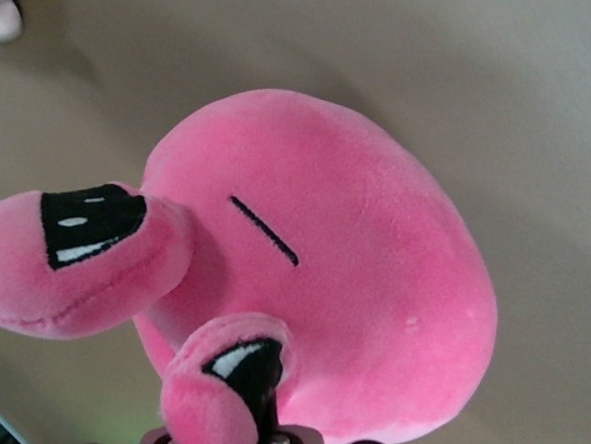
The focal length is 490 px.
Depth of the toy seen at (329, 275) from the viewer? Use cm.
16.3 cm
Find the depth of the surface at (405, 164). Use cm.
18.9 cm
What depth does the camera see the surface at (13, 307) at? Use cm.
12.5 cm
Is the surface at (53, 317) farther from the camera than the surface at (436, 404), or is it the other way around?
the surface at (436, 404)
From where this photo was taken, how far away is the surface at (254, 175)? Use cm.
17.3 cm
Of the surface at (74, 399) and the surface at (474, 282), which is a longer way from the camera?
the surface at (74, 399)
